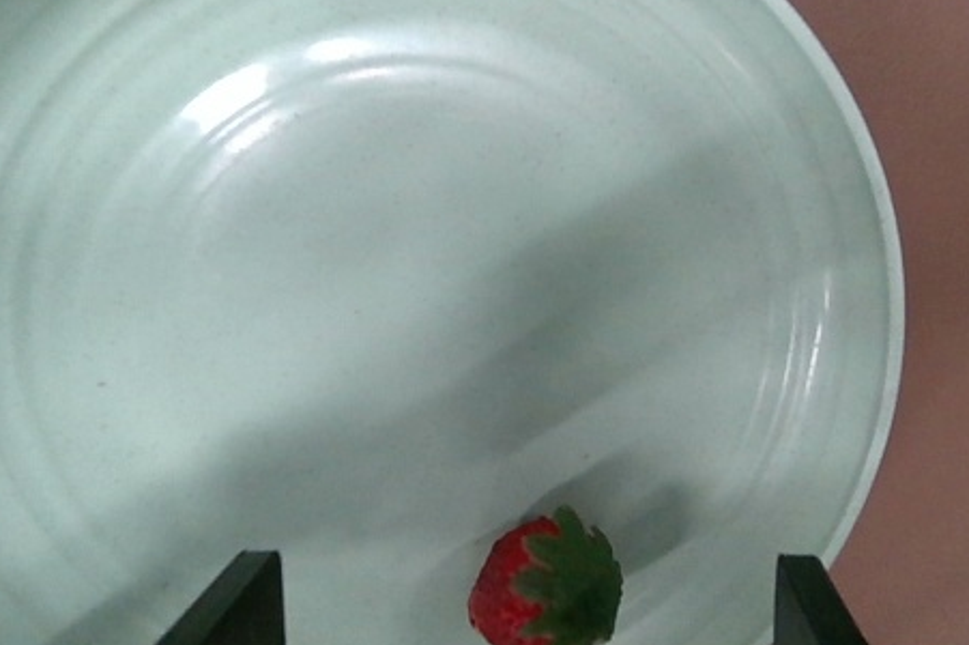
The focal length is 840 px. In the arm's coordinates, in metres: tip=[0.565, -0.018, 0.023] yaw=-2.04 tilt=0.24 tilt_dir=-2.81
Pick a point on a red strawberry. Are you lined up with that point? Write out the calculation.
Red strawberry: pixel (546, 592)
Going straight down, the gripper lands at: (519, 503)
Gap right in the picture ≈ 0.004 m
Gap up in the picture ≈ -0.012 m
Picture right, in the arm's axes = (cos(yaw), sin(yaw)) = (cos(-2.04), sin(-2.04)) = (-0.452, -0.892)
Picture up, in the arm's axes = (-sin(yaw), cos(yaw)) = (0.892, -0.452)
Move = gap right × picture right + gap up × picture up = 0.004 × (-0.452, -0.892) + (-0.012) × (0.892, -0.452) = (-0.013, 0.002) m
Goal = tip + move = (0.565, -0.018) + (-0.013, 0.002) = (0.552, -0.016) m
Distance to move = √((-0.013)² + 0.002²) = 0.013 m
Lined up (within 0.02 m)? 0.013 < 0.02, so yes
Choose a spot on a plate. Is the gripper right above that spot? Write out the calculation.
Plate: pixel (379, 194)
Going straight down, the gripper lands at: (519, 503)
Gap right in the picture ≈ -0.026 m
Gap up in the picture ≈ 0.072 m
Picture right, in the arm's axes = (cos(yaw), sin(yaw)) = (cos(-2.04), sin(-2.04)) = (-0.452, -0.892)
Picture up, in the arm's axes = (-sin(yaw), cos(yaw)) = (0.892, -0.452)
Move = gap right × picture right + gap up × picture up = -0.026 × (-0.452, -0.892) + 0.072 × (0.892, -0.452) = (0.076, -0.009) m
Goal = tip + move = (0.565, -0.018) + (0.076, -0.009) = (0.641, -0.027) m
Distance to move = √(0.076² + (-0.009)²) = 0.077 m
Lined up (within 0.02 m)? 0.077 ≥ 0.02, so no
